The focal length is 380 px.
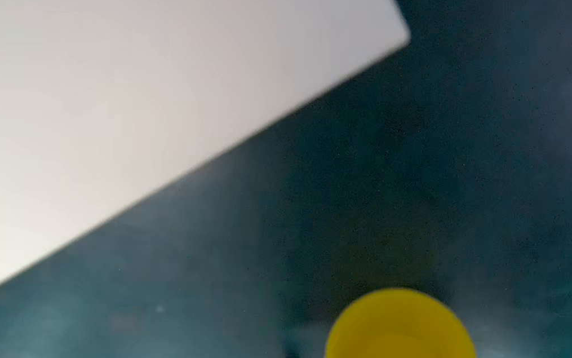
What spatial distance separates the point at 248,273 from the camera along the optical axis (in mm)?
74

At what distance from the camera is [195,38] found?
0.047 metres

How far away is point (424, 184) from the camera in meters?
0.059

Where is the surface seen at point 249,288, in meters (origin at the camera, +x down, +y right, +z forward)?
(0.020, -0.006, 0.077)

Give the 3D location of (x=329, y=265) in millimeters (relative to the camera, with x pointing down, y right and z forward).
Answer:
(15, 9, 72)

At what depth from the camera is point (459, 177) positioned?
5.7cm

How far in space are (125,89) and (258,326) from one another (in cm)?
5.3

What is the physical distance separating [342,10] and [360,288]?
0.051 metres

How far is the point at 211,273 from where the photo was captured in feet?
0.243

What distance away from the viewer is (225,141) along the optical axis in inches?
2.22

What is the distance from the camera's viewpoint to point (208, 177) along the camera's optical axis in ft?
0.198

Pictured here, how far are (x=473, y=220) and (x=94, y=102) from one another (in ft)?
0.194

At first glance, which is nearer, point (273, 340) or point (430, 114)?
point (430, 114)

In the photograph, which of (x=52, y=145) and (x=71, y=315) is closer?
(x=52, y=145)

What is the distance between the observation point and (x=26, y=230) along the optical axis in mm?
68

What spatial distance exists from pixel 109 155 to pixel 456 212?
5.4 cm

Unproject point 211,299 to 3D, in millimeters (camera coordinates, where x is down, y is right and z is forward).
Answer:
(22, -14, 79)

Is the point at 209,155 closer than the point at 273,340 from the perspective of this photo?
Yes

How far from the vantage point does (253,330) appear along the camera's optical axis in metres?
0.086

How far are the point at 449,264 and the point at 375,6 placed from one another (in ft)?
0.160

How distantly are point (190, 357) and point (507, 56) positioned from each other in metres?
0.087
